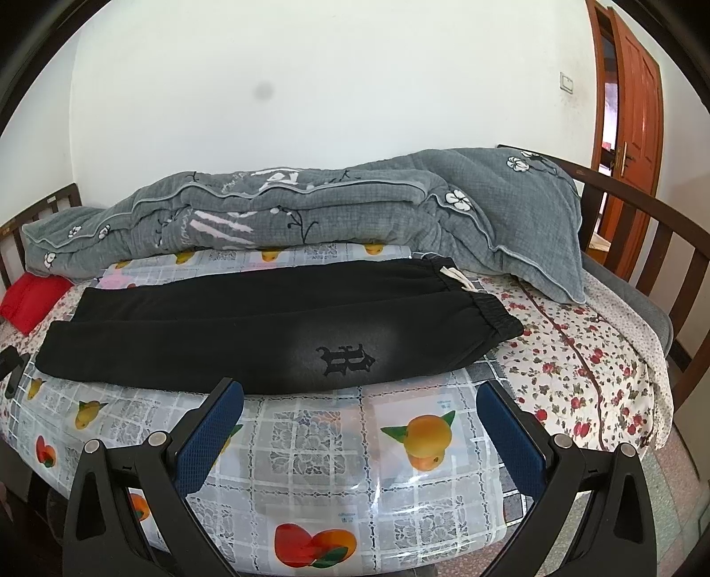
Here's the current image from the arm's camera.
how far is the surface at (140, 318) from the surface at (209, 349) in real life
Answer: That's roughly 9.7 inches.
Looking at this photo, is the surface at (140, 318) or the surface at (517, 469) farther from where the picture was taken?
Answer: Looks like the surface at (140, 318).
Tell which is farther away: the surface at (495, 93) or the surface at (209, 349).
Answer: The surface at (495, 93) is the farther one.
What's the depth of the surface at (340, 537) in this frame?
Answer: Looks like 7.6 inches.
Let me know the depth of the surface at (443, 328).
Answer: Looks like 14.7 inches.
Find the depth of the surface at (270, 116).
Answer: About 27.6 inches.
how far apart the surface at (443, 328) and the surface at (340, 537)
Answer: 11.7 inches or so.
